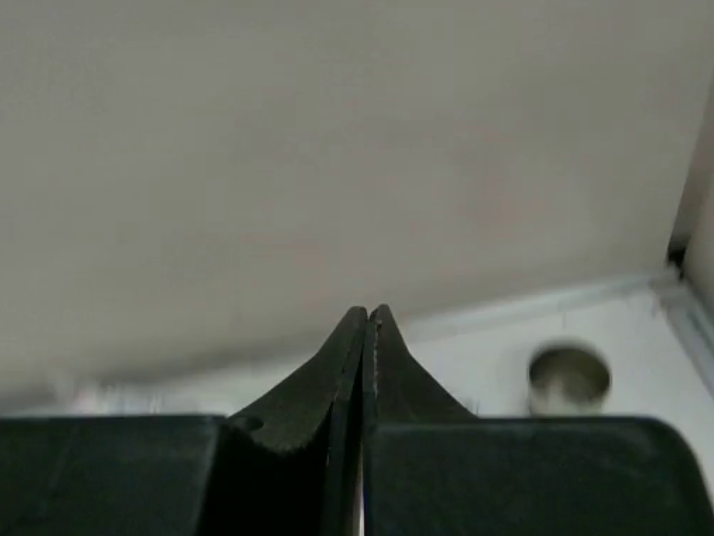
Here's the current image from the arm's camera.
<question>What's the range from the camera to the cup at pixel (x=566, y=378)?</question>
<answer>It's roughly 0.506 m from the lens.</answer>
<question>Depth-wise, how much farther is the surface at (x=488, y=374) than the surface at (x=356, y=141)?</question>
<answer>About 0.083 m further away.</answer>
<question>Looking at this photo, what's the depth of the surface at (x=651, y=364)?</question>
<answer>It's roughly 0.567 m from the lens.</answer>
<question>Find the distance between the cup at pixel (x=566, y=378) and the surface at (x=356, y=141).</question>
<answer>They're about 0.293 m apart.</answer>
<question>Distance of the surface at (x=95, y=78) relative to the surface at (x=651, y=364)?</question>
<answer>approx 0.586 m</answer>
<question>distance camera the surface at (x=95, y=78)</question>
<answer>About 0.445 m.</answer>
